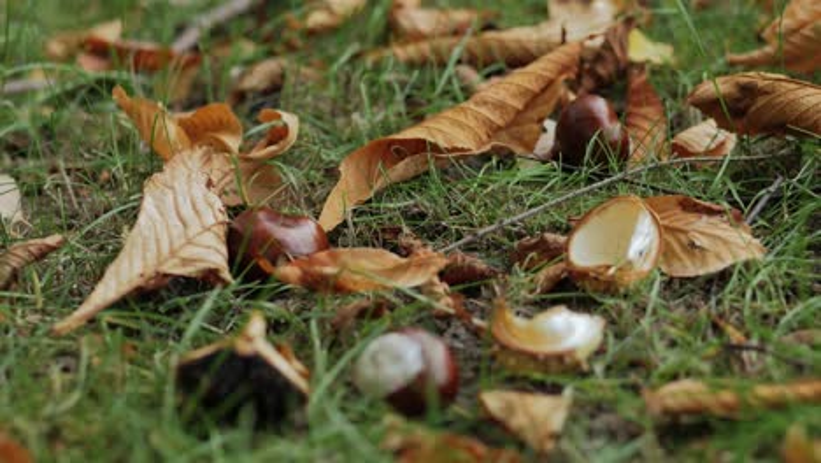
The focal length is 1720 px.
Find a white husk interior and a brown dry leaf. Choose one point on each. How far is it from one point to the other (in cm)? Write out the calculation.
White husk interior: pixel (616, 237), depth ~ 57.2 cm
Brown dry leaf: pixel (451, 132), depth ~ 64.8 cm
Difference in the image plane ~ 6.6 cm
Depth difference = 64.8 - 57.2 = 7.6 cm
Distance = sqrt(difference in the image plane**2 + depth difference**2) = sqrt(6.6**2 + 7.6**2) = 10.1 cm
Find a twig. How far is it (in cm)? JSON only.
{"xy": [597, 186], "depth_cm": 61.6}
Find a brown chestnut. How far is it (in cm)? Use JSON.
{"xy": [407, 370], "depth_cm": 50.4}
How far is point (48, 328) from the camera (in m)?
0.55
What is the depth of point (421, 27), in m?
0.79
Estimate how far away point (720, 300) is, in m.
0.56
